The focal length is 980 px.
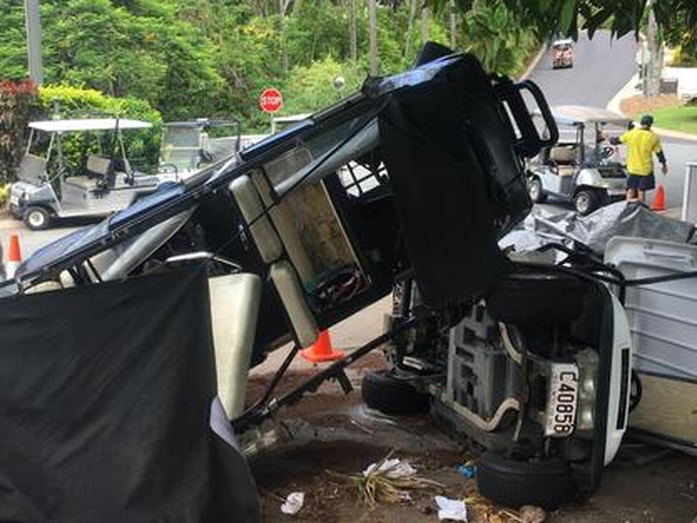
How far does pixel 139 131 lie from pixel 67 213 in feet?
18.8

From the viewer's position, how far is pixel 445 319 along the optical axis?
18.6 ft

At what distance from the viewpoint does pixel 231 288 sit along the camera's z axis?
4.77 m

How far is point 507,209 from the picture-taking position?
18.3 feet

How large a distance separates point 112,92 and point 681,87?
78.4 ft

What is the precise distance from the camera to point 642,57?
156 feet

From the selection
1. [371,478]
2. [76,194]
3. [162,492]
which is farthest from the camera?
[76,194]

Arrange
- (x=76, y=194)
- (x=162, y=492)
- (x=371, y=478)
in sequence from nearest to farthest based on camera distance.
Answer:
1. (x=162, y=492)
2. (x=371, y=478)
3. (x=76, y=194)

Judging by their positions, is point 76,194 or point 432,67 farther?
point 76,194

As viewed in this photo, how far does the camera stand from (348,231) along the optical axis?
210 inches

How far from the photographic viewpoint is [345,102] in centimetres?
477

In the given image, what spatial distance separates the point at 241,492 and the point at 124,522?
0.56 meters

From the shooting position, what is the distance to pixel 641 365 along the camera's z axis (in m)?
6.03

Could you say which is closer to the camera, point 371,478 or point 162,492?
point 162,492

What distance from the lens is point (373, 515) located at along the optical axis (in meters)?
5.03

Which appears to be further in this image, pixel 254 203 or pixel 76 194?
pixel 76 194

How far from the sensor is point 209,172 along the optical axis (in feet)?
17.0

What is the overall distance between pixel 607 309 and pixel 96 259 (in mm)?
2595

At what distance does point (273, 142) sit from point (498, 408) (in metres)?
1.82

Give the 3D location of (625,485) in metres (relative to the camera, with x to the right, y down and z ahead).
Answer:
(1.50, 1.21, 5.43)

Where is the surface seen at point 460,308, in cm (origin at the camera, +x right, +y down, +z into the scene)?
(63, 26, 557)

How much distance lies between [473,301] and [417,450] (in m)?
1.26

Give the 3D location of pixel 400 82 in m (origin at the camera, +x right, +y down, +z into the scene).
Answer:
(0.25, -0.88, 4.88)
